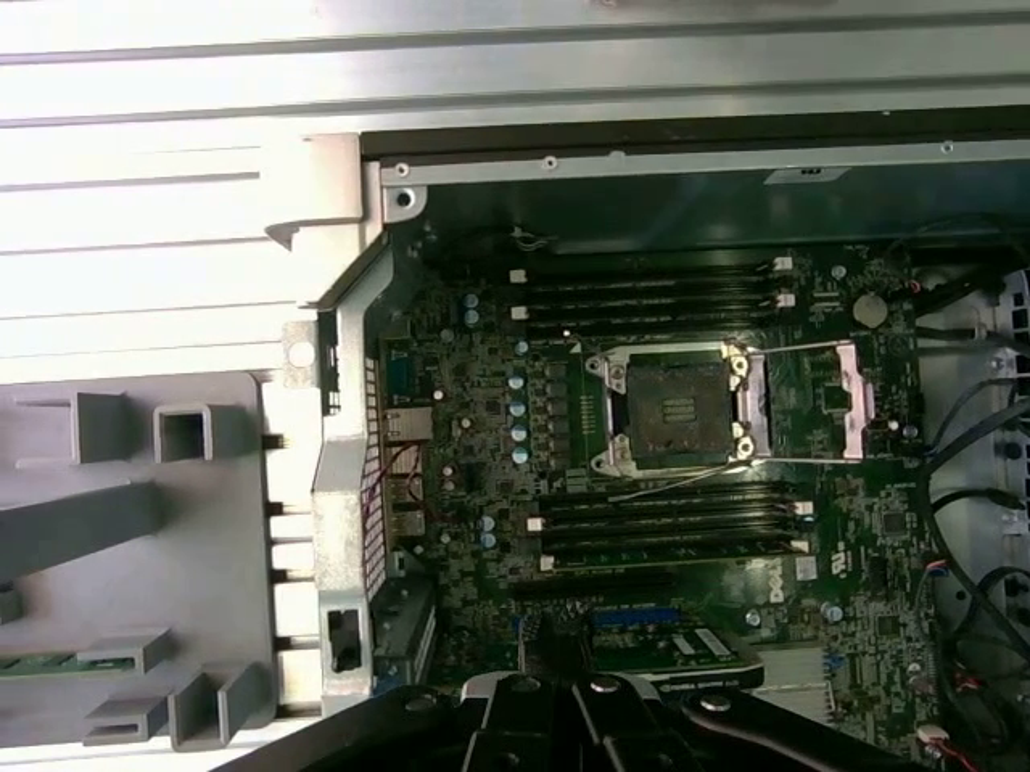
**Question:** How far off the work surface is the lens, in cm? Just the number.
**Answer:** 37.9

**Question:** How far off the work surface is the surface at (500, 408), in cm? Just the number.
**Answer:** 1.8

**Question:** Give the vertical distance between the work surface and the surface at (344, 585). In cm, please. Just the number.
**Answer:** 16.9

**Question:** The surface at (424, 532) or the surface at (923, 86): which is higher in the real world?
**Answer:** surface at (424, 532)

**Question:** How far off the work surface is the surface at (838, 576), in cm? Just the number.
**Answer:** 1.6

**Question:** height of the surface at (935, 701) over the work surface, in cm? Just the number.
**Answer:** 1.6

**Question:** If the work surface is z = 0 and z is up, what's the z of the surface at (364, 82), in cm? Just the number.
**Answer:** 0.0

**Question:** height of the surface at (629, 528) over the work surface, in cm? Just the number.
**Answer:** 1.9

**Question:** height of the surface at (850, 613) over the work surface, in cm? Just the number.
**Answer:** 1.6

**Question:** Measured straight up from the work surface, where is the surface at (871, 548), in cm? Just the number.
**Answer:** 1.6

